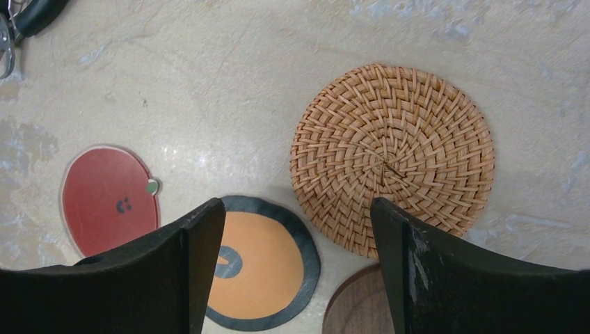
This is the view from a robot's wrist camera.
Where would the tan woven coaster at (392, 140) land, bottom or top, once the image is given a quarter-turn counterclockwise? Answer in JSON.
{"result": "top"}

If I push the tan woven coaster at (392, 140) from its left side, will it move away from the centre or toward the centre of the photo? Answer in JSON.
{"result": "away from the centre"}

